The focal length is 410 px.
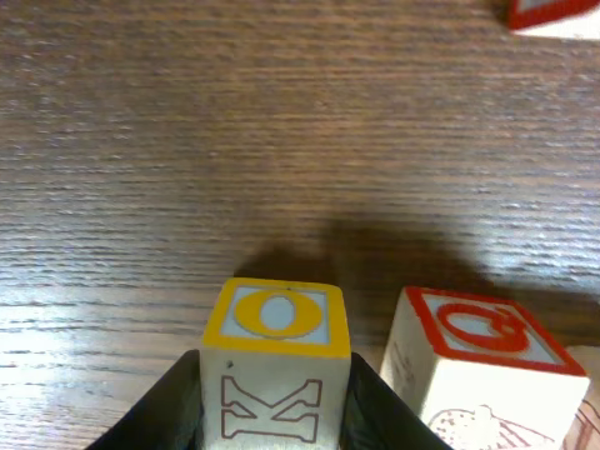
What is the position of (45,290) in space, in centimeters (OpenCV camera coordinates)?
(-7.1, 1.8, 10.8)

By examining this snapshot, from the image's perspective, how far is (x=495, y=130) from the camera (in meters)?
0.09

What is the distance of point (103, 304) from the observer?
109mm

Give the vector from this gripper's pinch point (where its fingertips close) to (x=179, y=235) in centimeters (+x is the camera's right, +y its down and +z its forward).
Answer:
(-2.4, -3.2, 0.8)

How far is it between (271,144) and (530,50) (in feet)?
0.19

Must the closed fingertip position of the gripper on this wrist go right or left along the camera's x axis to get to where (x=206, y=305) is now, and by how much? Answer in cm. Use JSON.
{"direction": "left", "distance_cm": 1.8}

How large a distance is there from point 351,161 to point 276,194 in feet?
0.06

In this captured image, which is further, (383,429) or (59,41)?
(59,41)

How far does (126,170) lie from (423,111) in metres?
0.07

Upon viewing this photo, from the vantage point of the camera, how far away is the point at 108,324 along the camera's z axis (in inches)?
4.40

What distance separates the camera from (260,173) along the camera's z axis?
0.10m

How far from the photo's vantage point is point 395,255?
0.10 meters

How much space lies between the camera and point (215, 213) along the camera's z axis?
0.331 ft

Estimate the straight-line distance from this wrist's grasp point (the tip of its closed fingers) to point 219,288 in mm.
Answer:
26

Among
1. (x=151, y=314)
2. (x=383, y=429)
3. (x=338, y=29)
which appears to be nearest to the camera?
(x=383, y=429)

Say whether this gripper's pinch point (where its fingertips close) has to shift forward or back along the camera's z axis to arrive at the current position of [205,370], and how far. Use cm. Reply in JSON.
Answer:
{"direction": "back", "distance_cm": 1.8}

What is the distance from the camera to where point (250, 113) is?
0.307ft

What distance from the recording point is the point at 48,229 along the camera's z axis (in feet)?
0.34

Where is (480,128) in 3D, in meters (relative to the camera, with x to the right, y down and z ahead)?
(0.041, -0.022, 0.094)

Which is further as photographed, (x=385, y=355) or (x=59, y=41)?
(x=385, y=355)

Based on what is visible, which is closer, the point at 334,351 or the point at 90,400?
the point at 334,351

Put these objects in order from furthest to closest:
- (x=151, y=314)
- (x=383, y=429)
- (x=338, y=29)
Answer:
1. (x=151, y=314)
2. (x=338, y=29)
3. (x=383, y=429)

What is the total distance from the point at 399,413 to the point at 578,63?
8.1 cm

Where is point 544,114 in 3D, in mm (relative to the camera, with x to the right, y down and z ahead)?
(54, -25, 93)

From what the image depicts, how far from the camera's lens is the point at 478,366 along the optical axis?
0.08 meters

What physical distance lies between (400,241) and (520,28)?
0.05 m

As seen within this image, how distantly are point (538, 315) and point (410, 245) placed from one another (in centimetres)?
3.9
